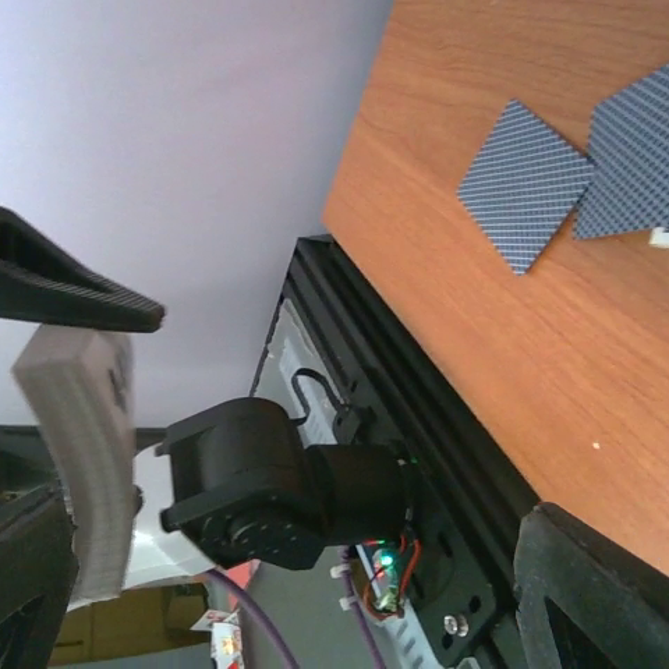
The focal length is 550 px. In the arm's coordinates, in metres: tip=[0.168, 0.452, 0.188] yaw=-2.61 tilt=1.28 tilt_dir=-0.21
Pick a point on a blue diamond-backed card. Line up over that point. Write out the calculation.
Blue diamond-backed card: pixel (526, 177)
Spot straight below the gripper: (299, 527)
Offset right in the picture ≈ -0.097 m, after correcting for the viewing angle (in raw pixels, the point is right of the landing spot)
Offset up in the picture ≈ 0.160 m
Picture right, in the arm's axes = (cos(yaw), sin(yaw)) = (cos(-2.61), sin(-2.61)) = (-0.862, -0.507)
Picture up, in the arm's axes = (-sin(yaw), cos(yaw)) = (0.507, -0.862)
Move = offset right × picture right + offset up × picture up = -0.097 × (-0.862, -0.507) + 0.160 × (0.507, -0.862) = (0.165, -0.089) m
New position = tip + move = (0.168, 0.452) + (0.165, -0.089) = (0.333, 0.363) m
Length of the move = √(0.165² + (-0.089)²) = 0.187 m
Lined up before the move (within 0.02 m)? 0.187 ≥ 0.02, so no
